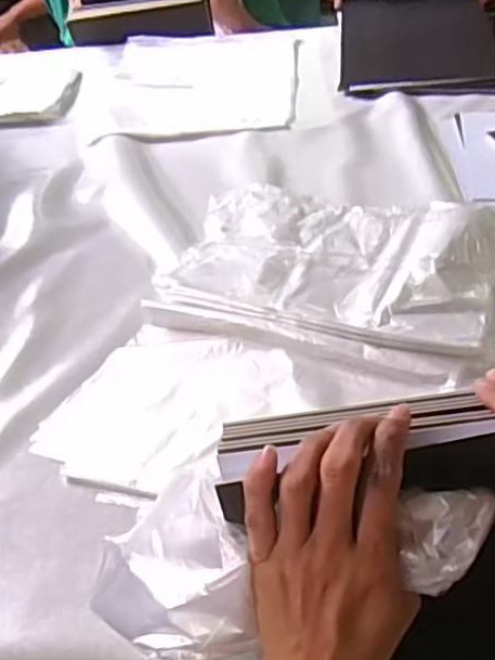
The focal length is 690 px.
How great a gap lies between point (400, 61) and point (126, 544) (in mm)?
953

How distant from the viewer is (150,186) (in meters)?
0.93

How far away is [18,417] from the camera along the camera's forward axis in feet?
2.07

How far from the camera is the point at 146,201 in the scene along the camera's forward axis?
89.8 centimetres

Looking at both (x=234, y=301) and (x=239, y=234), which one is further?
(x=239, y=234)

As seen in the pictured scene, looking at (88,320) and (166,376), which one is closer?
(166,376)

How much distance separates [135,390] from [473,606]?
346 millimetres

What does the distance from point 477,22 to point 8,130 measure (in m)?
0.78

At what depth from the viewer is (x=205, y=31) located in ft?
4.41

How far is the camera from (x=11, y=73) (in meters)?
1.23

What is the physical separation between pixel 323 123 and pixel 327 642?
33.50 inches

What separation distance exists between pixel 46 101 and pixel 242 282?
64.7 cm

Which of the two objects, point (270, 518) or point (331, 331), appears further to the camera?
point (331, 331)

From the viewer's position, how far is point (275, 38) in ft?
4.27

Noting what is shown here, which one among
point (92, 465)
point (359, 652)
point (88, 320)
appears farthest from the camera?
point (88, 320)

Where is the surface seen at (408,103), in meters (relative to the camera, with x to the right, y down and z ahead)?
(0.239, -0.324, 1.037)

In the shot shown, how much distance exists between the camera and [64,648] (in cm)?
44.7

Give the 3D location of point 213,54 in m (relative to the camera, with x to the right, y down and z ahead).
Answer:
(-0.052, -0.466, 1.268)

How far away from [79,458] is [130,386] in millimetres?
91

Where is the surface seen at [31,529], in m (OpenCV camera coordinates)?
(-0.163, 0.154, 0.530)

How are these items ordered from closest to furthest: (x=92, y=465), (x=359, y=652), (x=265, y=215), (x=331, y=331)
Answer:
(x=359, y=652) → (x=92, y=465) → (x=331, y=331) → (x=265, y=215)

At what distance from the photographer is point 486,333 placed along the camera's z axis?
619 millimetres

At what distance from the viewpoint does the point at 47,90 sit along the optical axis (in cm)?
120.8
